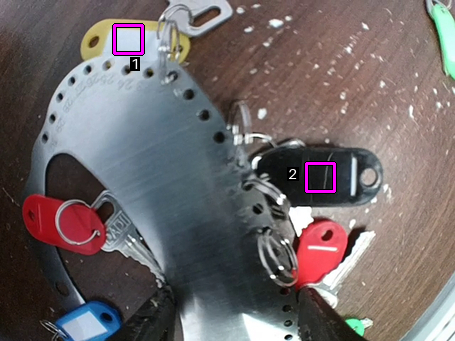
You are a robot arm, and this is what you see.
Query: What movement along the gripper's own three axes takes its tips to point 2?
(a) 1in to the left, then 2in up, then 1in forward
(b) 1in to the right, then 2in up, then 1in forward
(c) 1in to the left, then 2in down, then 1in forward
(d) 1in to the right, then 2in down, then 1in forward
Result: (b)
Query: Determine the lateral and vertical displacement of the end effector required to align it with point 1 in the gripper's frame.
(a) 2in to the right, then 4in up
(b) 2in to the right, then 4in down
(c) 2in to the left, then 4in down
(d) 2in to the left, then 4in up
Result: (d)
